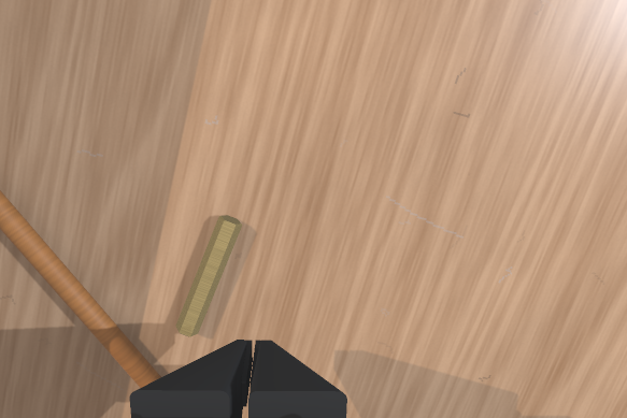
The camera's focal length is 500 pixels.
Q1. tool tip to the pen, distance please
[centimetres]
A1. 7.9

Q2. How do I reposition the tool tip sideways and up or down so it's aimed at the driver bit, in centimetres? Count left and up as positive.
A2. [1.7, 1.3]

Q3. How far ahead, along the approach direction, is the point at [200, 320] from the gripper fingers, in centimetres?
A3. 3.0

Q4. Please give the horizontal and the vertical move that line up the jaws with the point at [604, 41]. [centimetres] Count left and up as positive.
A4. [-11.6, 9.2]

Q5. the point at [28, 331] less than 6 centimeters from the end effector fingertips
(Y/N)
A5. N.

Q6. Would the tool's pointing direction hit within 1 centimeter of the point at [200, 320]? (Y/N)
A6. N.

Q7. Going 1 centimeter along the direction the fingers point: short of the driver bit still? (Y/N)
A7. Y.

